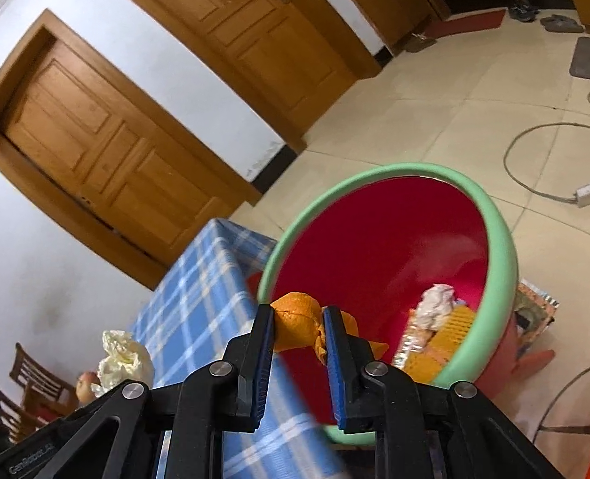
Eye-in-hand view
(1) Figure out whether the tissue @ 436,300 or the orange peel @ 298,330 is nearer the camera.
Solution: the orange peel
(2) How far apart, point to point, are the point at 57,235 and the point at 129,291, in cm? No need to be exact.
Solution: about 64 cm
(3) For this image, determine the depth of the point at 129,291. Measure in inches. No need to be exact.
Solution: about 68 in
